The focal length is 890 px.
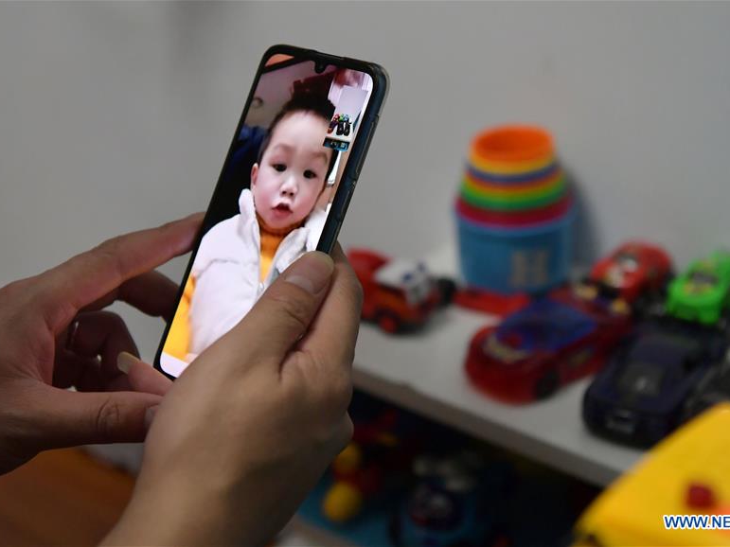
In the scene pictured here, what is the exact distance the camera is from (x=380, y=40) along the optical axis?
56 cm

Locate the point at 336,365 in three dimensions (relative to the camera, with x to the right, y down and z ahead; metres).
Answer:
(-0.01, 0.04, 0.36)

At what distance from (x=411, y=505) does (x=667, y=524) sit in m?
0.40

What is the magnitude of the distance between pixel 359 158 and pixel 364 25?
7.3 inches

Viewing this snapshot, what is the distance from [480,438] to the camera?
731 millimetres

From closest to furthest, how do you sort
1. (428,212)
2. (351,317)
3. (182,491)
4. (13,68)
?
(182,491)
(351,317)
(13,68)
(428,212)

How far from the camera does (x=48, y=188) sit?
54 centimetres

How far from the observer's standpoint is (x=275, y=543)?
757mm

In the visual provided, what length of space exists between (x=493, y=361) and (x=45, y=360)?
338 millimetres

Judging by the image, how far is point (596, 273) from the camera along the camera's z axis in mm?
726

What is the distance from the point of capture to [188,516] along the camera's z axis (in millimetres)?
308

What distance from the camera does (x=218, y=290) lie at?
0.41 m

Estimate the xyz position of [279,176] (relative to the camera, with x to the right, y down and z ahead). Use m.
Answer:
(-0.04, -0.04, 0.40)

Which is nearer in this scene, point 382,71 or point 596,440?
point 382,71

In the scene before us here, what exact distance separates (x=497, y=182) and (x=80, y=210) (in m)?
0.33

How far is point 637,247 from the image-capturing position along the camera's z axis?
0.74 meters

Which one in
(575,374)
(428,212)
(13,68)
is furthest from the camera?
(428,212)

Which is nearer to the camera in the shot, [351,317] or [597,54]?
[351,317]

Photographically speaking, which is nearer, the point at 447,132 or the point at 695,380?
the point at 695,380

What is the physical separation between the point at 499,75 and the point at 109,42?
13.0 inches

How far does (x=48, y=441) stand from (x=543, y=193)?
452mm

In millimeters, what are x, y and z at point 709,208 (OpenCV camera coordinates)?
(274, -51, 698)

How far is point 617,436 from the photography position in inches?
23.4
